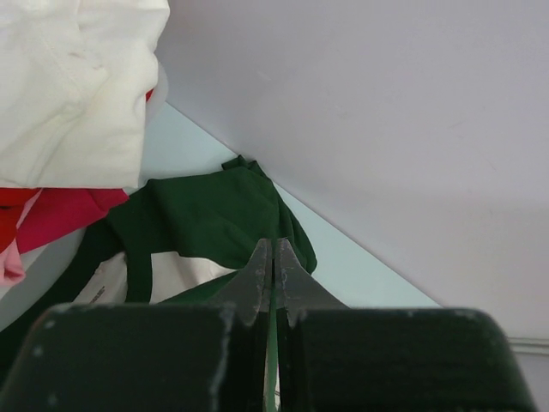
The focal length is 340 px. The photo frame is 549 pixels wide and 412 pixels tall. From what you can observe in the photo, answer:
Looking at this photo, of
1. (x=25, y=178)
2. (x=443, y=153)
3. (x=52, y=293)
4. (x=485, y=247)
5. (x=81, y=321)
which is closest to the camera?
(x=81, y=321)

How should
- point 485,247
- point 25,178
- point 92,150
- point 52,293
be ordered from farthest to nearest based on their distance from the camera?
point 485,247 > point 52,293 > point 92,150 > point 25,178

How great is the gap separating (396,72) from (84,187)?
0.890 ft

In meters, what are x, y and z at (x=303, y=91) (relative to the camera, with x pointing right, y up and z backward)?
(0.027, 0.124, -0.354)

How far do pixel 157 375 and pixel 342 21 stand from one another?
309 mm

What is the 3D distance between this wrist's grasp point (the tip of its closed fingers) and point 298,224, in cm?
34.2

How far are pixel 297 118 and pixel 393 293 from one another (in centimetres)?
41.0

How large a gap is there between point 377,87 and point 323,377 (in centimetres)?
33.4

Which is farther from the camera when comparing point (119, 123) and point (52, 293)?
point (52, 293)

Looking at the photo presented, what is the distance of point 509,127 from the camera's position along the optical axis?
0.315 metres

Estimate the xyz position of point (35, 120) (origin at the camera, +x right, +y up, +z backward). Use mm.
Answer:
(-128, 47, -176)

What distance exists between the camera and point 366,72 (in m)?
0.313

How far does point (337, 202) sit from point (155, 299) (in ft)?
0.958

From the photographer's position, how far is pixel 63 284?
31.4 cm

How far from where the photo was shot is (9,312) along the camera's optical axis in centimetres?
28.6

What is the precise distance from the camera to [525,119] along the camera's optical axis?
0.305 m

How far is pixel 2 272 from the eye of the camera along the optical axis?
0.188 metres

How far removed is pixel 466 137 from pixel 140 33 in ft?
1.025

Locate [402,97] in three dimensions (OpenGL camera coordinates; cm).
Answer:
(12.2, 10.8, -32.4)

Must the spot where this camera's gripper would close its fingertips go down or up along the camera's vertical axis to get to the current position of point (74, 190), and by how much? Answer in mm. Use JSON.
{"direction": "up", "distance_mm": 29}

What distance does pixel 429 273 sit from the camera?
2.052 ft

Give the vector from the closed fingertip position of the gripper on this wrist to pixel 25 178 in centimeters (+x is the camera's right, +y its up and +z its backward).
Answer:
(-13.3, 3.4, -2.8)

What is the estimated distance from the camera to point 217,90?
1.279 ft

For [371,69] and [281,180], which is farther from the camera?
[281,180]

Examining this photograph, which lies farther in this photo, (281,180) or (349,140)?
(281,180)

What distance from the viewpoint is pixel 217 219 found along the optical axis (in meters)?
0.402

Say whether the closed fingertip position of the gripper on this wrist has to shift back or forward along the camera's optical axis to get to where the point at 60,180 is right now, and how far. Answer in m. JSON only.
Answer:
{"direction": "forward", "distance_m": 0.044}
